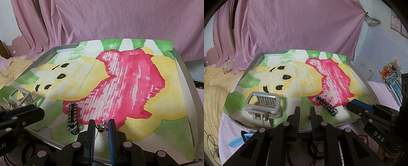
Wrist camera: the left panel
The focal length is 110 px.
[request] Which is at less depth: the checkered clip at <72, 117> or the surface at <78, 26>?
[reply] The checkered clip at <72, 117>.
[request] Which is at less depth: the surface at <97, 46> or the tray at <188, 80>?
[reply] The tray at <188, 80>.
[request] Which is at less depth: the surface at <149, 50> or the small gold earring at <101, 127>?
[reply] The small gold earring at <101, 127>.
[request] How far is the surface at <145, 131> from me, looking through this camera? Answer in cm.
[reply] 11.6 cm.
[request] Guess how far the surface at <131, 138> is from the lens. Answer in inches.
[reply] 4.5 in.
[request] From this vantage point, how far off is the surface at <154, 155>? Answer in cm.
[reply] 6.1 cm.
